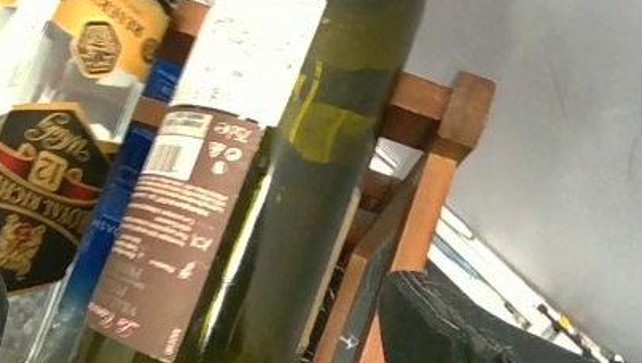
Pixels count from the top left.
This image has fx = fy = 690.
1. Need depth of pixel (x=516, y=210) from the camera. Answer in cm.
Around 50 cm
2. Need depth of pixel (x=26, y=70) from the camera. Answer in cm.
Around 21 cm
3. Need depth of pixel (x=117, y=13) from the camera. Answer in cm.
Around 24 cm
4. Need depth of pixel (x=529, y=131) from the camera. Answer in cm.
Around 42 cm
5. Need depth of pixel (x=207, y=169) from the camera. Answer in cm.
Around 21 cm
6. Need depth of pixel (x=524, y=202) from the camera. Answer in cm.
Around 49 cm
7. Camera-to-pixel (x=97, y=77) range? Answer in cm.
Around 24 cm
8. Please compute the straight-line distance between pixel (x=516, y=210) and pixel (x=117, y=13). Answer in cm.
Around 34 cm
